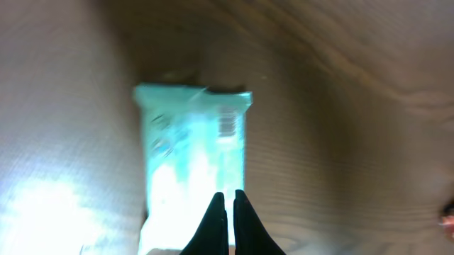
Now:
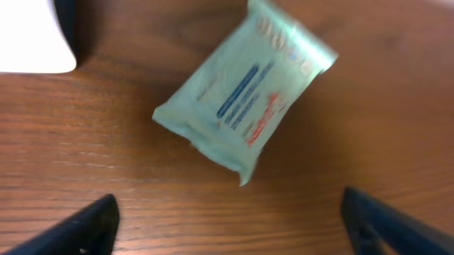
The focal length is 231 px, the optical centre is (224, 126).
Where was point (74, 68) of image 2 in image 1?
out of view
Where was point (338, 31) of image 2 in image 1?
out of view
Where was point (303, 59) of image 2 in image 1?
out of view
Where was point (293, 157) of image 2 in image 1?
out of view
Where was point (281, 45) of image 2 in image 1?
out of view
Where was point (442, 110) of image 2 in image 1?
out of view
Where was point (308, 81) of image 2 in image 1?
out of view
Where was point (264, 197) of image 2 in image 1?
out of view
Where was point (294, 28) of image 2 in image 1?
out of view
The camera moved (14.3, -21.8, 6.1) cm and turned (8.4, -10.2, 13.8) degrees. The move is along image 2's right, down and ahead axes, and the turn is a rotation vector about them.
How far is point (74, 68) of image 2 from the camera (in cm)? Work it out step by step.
Match in image 1: out of view, so can't triangulate
Depth by eye ≈ 15.2 cm
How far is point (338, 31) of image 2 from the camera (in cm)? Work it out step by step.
Match in image 1: out of view, so can't triangulate
Depth by eye ≈ 21.0 cm
